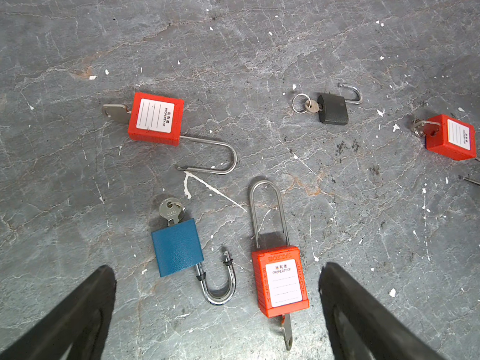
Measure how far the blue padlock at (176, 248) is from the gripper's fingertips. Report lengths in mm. My estimate: 115 mm.
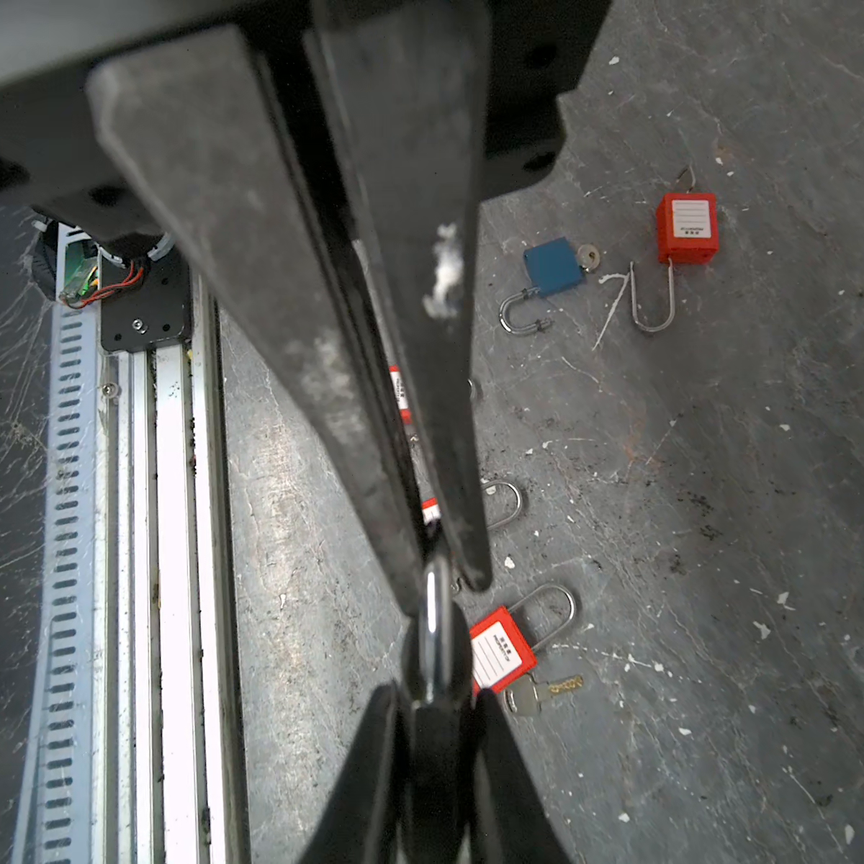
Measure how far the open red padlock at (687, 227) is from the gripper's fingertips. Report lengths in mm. My estimate: 390 mm.
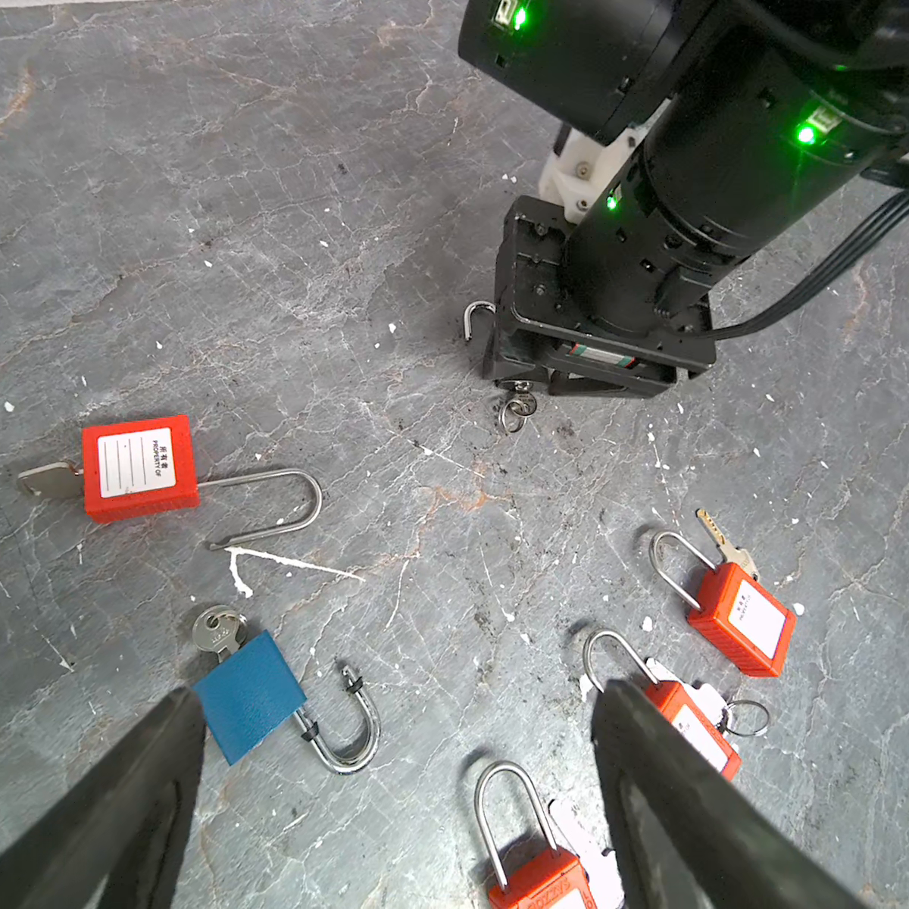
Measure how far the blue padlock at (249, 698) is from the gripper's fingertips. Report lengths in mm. My estimate: 147 mm.
